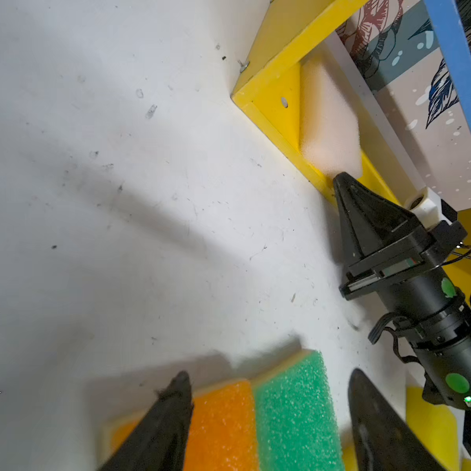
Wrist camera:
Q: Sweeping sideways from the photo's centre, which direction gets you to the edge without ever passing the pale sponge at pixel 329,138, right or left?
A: Left
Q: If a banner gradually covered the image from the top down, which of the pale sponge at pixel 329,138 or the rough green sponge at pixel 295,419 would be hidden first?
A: The pale sponge
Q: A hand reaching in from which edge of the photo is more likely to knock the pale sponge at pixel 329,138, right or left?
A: Right
